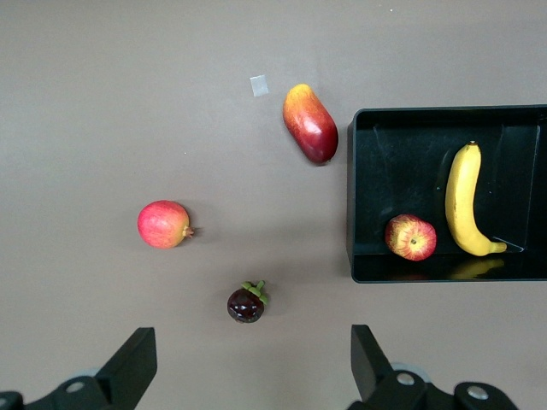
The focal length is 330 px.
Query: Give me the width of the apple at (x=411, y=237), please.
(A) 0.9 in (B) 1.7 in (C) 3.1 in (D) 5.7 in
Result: (C)
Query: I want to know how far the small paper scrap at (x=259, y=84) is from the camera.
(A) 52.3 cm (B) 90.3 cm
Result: (A)
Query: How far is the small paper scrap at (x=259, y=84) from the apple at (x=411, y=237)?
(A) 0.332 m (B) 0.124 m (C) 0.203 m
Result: (A)
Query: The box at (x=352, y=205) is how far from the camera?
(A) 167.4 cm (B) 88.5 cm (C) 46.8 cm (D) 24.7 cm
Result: (C)
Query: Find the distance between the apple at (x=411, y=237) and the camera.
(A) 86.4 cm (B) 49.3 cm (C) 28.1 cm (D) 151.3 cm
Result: (B)
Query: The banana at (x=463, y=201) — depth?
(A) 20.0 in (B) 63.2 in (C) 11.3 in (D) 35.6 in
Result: (A)
